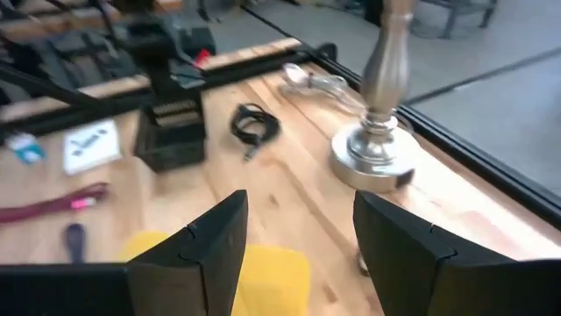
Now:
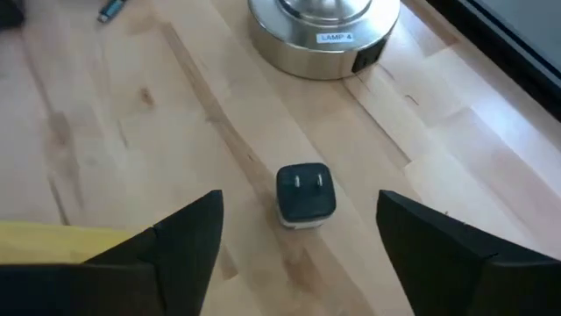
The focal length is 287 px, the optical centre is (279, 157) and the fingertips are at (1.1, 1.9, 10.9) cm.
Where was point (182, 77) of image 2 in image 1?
[293, 190]
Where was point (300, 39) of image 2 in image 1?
[362, 168]
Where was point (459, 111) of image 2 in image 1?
[468, 211]
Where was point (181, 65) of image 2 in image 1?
[291, 183]
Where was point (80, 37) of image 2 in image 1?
[234, 168]
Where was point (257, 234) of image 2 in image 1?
[347, 280]
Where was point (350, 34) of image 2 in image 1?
[391, 167]
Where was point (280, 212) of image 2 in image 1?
[358, 265]
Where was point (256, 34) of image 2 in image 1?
[334, 166]
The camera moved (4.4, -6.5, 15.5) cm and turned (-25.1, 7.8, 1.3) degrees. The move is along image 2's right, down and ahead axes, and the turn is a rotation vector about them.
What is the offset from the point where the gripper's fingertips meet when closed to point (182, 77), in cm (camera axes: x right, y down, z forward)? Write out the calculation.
In image 1: (293, 190)
Lens distortion: small
With the camera's turn undone = (293, 190) rotated by (25.1, -7.8, -1.3) degrees = (252, 61)
Disparity in x = 252 - 182 = 70 px
Pixels from centre = 252 - 279 = -27 px
Depth = (focal length * move right - pixels from centre * move ahead) / disparity = (287 * 4.4 - (-27) * 15.5) / 70 = (1262.8 - (-418.5)) / 70 = 1681.3 / 70 = 24.0 cm
Right of the camera = (x - centre x) * depth / focal length = (182 - 279) * 24.0 / 287 = -8.1 cm
Down from the camera = (y - centre y) * depth / focal length = (77 - 157) * 24.0 / 287 = -6.7 cm
Offset = (right, down, depth) - fingertips = (-8.1, -6.7, 24.0) - (1.1, 1.9, 10.9) = (-9.2, -8.6, 13.1) cm
Between the fingers? no
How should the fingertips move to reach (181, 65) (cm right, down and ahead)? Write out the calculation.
In image 1: (291, 183)
Lens distortion: small
With the camera's turn undone = (291, 183) rotated by (25.1, -7.8, -1.3) degrees = (250, 53)
Disparity in x = 250 - 181 = 69 px
Pixels from centre = 250 - 279 = -29 px
Depth = (focal length * move right - pixels from centre * move ahead) / disparity = (287 * 4.4 - (-29) * 15.5) / 69 = (1262.8 - (-449.5)) / 69 = 1712.3 / 69 = 24.8 cm
Right of the camera = (x - centre x) * depth / focal length = (181 - 279) * 24.8 / 287 = -8.5 cm
Down from the camera = (y - centre y) * depth / focal length = (65 - 157) * 24.8 / 287 = -7.9 cm
Offset = (right, down, depth) - fingertips = (-8.5, -7.9, 24.8) - (1.1, 1.9, 10.9) = (-9.6, -9.8, 13.9) cm
Between the fingers? no
